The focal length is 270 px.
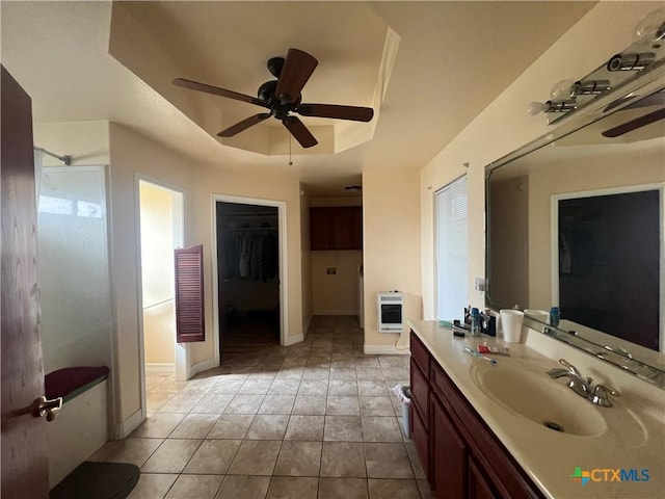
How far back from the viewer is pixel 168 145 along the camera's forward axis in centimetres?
251

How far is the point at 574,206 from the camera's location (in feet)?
3.88

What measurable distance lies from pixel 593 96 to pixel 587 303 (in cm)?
84

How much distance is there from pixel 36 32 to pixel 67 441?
2357 millimetres

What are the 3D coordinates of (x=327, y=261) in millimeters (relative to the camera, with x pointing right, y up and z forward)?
(-99, -253, 5633)

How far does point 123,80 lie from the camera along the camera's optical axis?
155 cm

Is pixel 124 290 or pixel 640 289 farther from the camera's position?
pixel 124 290

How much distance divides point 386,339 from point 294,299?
1.42 m

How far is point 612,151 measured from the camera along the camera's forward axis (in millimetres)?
1003

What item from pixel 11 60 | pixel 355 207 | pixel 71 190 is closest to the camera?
pixel 11 60

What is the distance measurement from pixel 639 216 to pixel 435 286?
229 cm

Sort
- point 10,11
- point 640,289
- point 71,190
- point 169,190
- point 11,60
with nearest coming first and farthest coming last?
point 640,289 → point 10,11 → point 11,60 → point 71,190 → point 169,190

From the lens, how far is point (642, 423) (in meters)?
0.84

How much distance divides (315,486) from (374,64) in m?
2.76

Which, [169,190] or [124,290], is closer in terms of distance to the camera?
[124,290]

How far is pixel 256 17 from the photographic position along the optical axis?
1.45 m

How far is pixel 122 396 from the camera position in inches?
82.4

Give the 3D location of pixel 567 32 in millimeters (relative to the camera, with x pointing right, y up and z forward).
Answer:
(1048, 965, 1185)

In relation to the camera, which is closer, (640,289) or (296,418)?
(640,289)

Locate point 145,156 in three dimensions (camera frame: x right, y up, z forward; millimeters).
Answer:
(-1666, 831, 2377)

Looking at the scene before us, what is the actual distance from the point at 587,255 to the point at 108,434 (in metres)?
3.28

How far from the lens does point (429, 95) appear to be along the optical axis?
1.71m

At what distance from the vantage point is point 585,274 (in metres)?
1.13
